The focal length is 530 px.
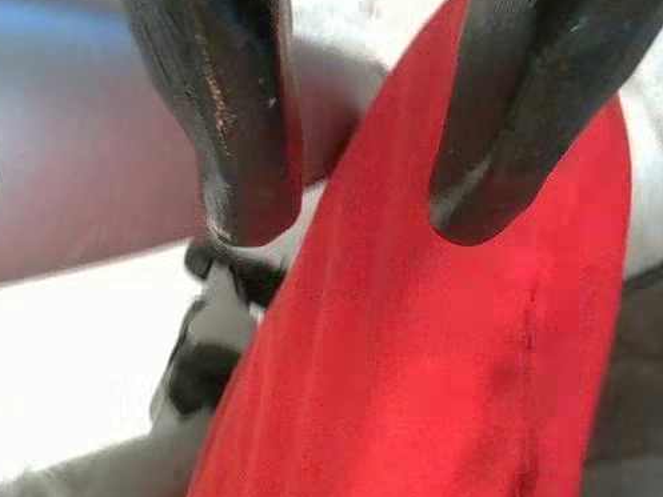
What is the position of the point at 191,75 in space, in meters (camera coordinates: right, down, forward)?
(-0.016, -0.019, 0.058)

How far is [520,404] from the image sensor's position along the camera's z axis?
0.105 metres

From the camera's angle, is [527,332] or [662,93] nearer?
[527,332]

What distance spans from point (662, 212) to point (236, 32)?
790 millimetres

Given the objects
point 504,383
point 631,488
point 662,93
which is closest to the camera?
point 504,383

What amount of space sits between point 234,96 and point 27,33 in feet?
0.294

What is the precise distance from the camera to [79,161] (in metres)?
0.129

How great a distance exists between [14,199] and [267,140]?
0.286 ft

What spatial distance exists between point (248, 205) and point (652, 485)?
0.440 m

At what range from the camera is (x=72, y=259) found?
0.143 meters

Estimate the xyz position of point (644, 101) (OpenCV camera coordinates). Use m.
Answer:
(0.403, -0.189, 0.668)

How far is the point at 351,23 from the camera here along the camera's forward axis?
663mm

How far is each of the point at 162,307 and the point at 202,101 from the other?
2.416 ft

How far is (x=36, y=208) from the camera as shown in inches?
5.02

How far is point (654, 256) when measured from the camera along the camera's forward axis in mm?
717

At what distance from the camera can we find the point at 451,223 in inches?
3.61

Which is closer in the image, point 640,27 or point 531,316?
point 640,27

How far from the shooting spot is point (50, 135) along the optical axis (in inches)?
4.86

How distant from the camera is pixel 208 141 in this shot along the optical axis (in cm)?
6.6

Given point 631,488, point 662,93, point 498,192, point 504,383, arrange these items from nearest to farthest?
point 498,192 → point 504,383 → point 631,488 → point 662,93

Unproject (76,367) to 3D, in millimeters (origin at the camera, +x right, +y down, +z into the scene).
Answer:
(-386, 180, 794)

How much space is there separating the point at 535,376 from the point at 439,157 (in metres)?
0.050

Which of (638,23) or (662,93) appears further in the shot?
(662,93)
